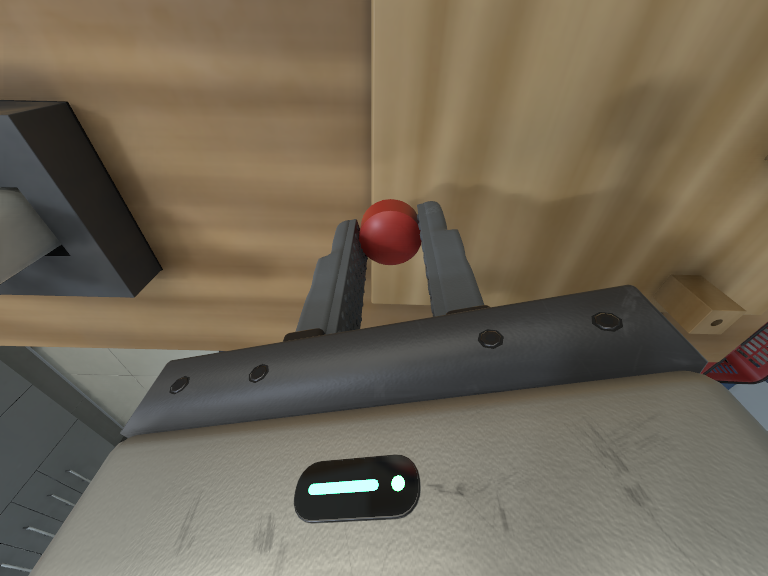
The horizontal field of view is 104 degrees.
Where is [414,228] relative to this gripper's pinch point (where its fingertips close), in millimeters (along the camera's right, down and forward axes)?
(10, 3, -16)

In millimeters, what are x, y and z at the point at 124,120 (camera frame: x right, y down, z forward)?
(-155, -100, 180)

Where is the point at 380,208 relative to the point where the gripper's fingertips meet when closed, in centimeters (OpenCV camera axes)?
(-0.5, -0.6, -1.6)

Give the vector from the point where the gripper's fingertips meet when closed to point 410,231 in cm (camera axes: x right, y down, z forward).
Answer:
(0.8, 0.4, -1.6)

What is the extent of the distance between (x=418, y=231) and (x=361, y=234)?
0.026 meters

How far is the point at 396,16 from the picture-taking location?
0.463 ft

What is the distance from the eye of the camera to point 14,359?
1.578 metres

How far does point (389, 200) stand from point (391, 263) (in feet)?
0.096

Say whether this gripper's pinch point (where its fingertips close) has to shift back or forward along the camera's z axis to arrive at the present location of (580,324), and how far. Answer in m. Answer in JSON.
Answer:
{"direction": "back", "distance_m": 0.094}

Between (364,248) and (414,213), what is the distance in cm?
2.8

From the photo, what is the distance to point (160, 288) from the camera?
0.872 ft

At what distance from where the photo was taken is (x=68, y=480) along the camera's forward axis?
1.803 metres

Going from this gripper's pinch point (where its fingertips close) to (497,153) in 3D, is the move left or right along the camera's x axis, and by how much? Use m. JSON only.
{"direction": "right", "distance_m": 0.064}

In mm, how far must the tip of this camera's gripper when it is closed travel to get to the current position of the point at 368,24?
103

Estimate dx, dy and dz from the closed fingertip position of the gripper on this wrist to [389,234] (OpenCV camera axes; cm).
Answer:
(-0.1, 0.6, -1.6)

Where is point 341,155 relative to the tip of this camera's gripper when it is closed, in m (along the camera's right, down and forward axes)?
(-0.030, -0.055, 0.041)

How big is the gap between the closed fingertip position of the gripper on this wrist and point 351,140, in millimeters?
75

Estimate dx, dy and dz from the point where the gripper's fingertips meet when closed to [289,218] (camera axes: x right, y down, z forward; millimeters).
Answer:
(-72, -21, 70)

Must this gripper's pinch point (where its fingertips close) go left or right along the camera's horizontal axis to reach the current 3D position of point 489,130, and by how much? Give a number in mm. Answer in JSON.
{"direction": "right", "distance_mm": 56}

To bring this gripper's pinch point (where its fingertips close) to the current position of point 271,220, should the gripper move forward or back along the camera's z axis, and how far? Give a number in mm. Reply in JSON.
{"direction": "forward", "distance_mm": 71}
